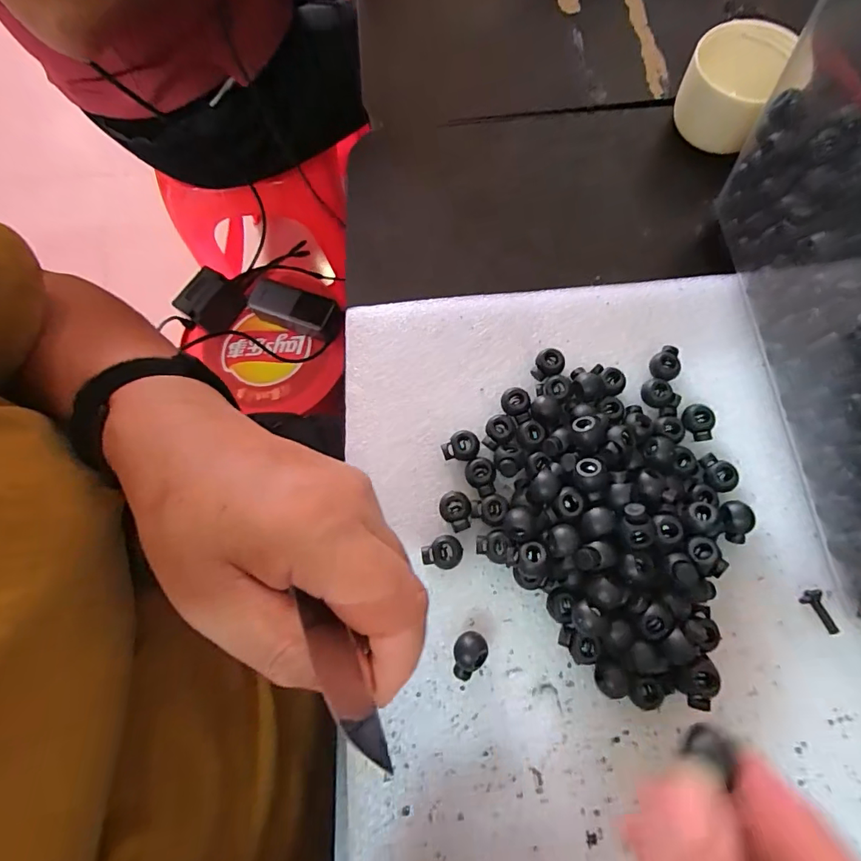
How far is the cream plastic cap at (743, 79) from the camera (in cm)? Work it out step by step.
Endpoints: (762, 19), (696, 149)
Physical size: about 9.5 cm
Size in pixels = sqrt((762 - 696)^2 + (149 - 19)^2) = 146 px
Focal length: about 480 px
Distance from the camera = focal length * physical size / size in pixels = 480 * 9.5 / 146 = 31.2 cm
